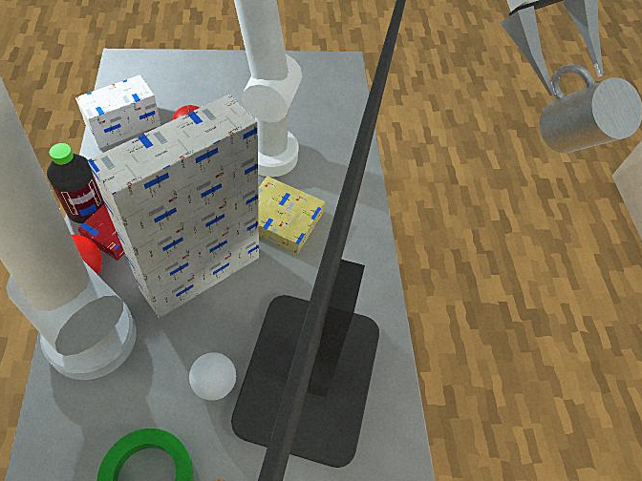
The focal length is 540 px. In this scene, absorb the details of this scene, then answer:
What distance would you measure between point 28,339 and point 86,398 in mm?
833

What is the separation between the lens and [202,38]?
2140 millimetres

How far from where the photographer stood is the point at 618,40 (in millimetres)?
2352

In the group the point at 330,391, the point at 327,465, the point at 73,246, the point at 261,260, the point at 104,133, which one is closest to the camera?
the point at 73,246

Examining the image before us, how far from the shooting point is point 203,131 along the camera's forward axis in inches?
23.63

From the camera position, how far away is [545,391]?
4.829ft

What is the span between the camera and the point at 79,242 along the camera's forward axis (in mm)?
770

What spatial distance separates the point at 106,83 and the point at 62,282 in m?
0.61

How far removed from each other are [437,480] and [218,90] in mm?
1033

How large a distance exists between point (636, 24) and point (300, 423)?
8.196 feet

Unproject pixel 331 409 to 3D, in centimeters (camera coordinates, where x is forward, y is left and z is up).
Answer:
(73.6, -1.4, -22.9)

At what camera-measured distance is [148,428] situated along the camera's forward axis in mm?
685

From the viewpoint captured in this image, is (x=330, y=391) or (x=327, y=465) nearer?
(x=327, y=465)

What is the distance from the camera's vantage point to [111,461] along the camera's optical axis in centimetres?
66.0

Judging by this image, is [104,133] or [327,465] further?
[104,133]

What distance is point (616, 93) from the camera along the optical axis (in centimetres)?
67.5

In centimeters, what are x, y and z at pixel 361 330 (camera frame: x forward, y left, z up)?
(80.4, -5.9, -13.3)
